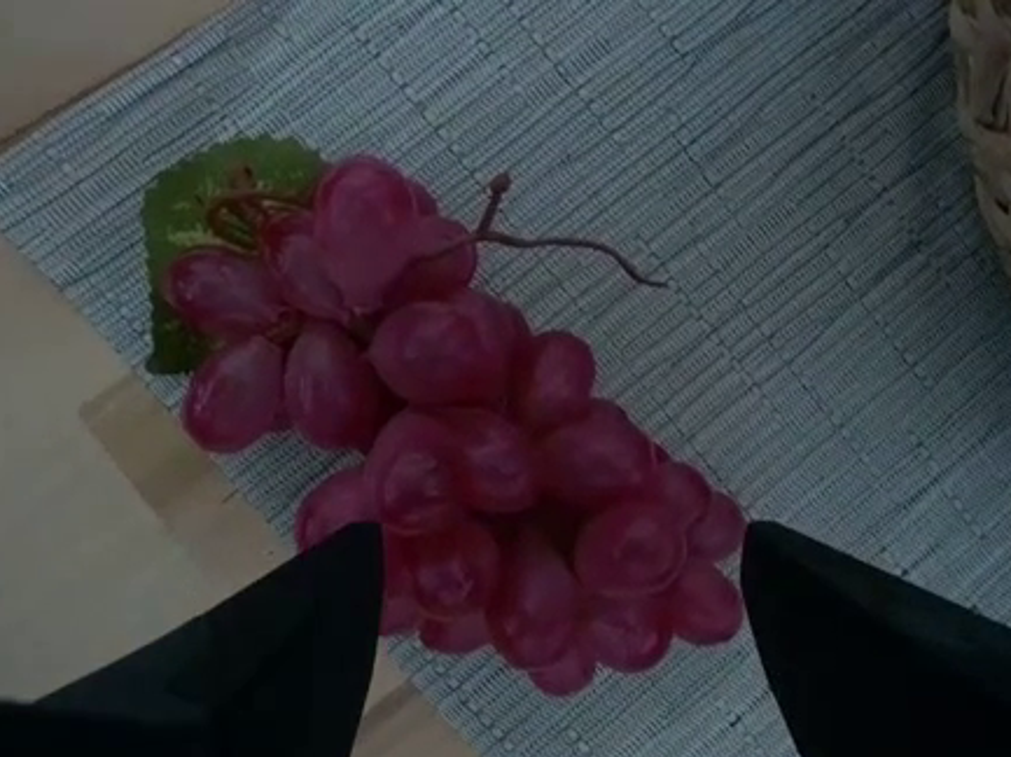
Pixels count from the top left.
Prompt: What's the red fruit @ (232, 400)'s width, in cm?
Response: 1.7 centimeters or so.

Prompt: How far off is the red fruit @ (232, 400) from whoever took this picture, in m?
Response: Estimated at 0.135 meters.

